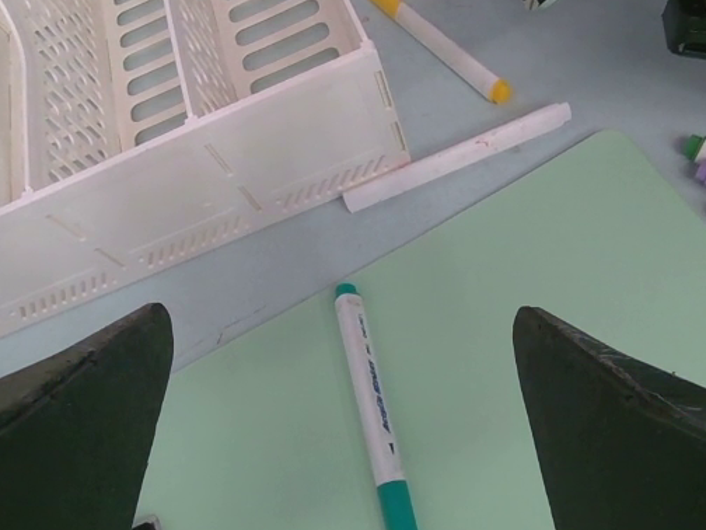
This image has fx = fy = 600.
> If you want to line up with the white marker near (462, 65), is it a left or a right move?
right
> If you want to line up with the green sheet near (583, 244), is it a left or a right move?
right
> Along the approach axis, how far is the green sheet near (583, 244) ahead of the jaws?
9.6 cm
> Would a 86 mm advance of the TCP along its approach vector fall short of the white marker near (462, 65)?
yes
